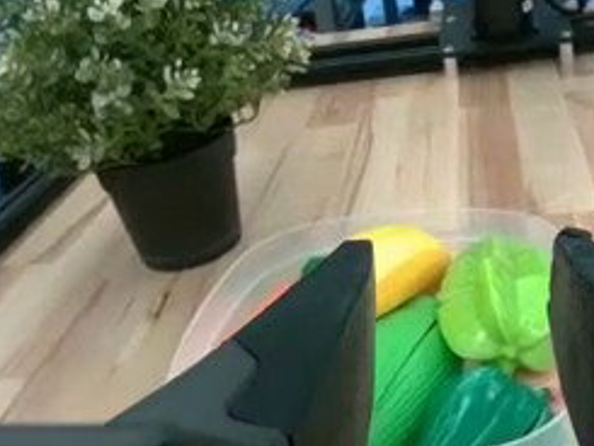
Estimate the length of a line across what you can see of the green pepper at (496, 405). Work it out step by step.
Physical size ≈ 4.2 cm
Edges: (427, 415), (547, 398)
Size in pixels = √((547 - 427)² + (415 - 398)²) = 121 px
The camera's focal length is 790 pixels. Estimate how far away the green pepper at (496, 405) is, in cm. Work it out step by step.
Distance from the camera = focal length × physical size / size in pixels = 790 × 4.2 / 121 = 27.4 cm
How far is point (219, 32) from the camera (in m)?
0.420
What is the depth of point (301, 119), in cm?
69.2
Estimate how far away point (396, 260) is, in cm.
32.2
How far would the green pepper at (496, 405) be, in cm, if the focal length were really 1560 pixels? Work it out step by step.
Distance from the camera = focal length × physical size / size in pixels = 1560 × 4.2 / 121 = 54.1 cm
